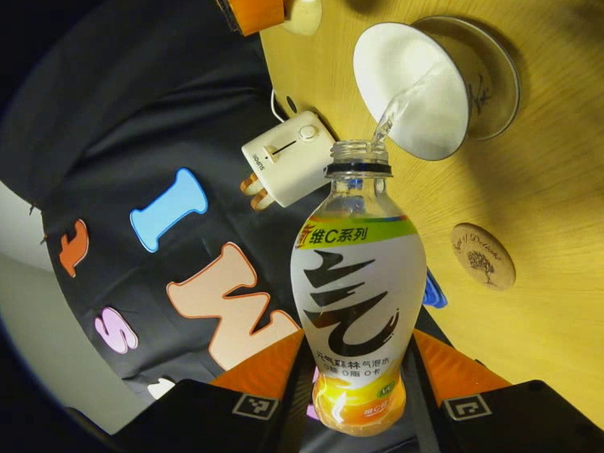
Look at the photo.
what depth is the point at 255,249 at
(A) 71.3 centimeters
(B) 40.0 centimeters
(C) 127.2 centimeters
A

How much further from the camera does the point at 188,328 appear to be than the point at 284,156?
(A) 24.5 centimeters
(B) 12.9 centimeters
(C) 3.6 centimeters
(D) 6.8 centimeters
A

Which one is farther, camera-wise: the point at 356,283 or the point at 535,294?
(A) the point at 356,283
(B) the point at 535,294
B

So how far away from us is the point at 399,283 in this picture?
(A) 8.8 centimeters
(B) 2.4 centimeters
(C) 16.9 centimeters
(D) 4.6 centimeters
A

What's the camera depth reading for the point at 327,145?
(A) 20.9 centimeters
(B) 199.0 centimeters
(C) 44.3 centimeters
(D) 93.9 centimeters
C

